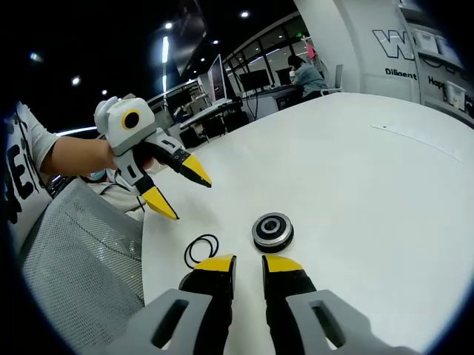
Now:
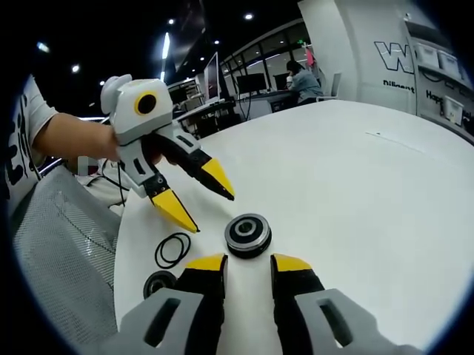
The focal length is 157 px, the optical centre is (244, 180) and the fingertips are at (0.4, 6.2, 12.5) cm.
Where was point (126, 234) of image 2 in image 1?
[150, 238]
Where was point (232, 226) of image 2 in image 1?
[259, 225]
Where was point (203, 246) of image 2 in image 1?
[230, 245]
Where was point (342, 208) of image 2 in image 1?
[353, 203]
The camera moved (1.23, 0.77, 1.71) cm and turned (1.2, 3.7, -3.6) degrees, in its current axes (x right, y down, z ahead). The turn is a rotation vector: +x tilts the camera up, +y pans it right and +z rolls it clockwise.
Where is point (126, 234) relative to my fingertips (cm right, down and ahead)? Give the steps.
In image 1: (150, 238)
Lens distortion: too large to triangulate
Depth by eye ≈ 19.3 cm
Right of the camera ≈ -19.6 cm
Down from the camera ≈ 9.0 cm
Offset = (right, down, depth) - fingertips = (-19.6, 9.0, 19.3) - (0.4, 6.2, 12.5) = (-20.0, 2.8, 6.8) cm
Between the fingers? no
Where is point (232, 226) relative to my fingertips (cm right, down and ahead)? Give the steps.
In image 1: (259, 225)
Lens distortion: small
With the camera's turn undone = (259, 225) rotated by (-1.2, -3.7, 3.6) degrees = (246, 229)
Disparity in x = 246 - 232 = 14 px
Pixels from centre = 246 - 244 = 2 px
Depth = (focal length · move right - pixels from centre · move ahead) / disparity = (157 · 1.23 - 2 · 1.71) / 14 = (193.11 - 3.42) / 14 = 189.69 / 14 = 13.5 cm
Right of the camera = (x - centre x) · depth / focal length = (232 - 244) · 13.5 / 157 = -1.0 cm
Down from the camera = (y - centre y) · depth / focal length = (226 - 180) · 13.5 / 157 = 4.0 cm
Offset = (right, down, depth) - fingertips = (-1.0, 4.0, 13.5) - (0.4, 6.2, 12.5) = (-1.4, -2.2, 1.0) cm
Between the fingers? no
